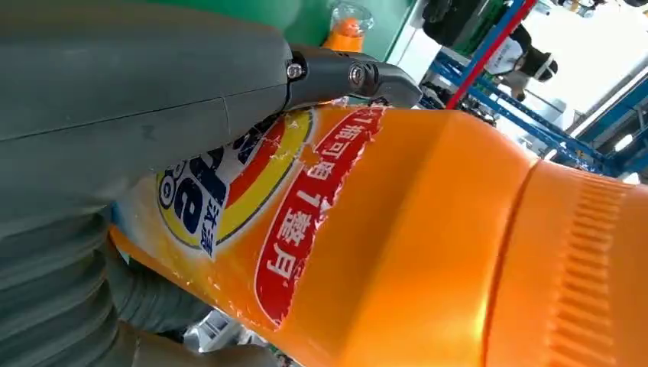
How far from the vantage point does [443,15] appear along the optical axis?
71.0 cm

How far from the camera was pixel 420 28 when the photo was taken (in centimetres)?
79.2

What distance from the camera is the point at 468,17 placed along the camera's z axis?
738mm
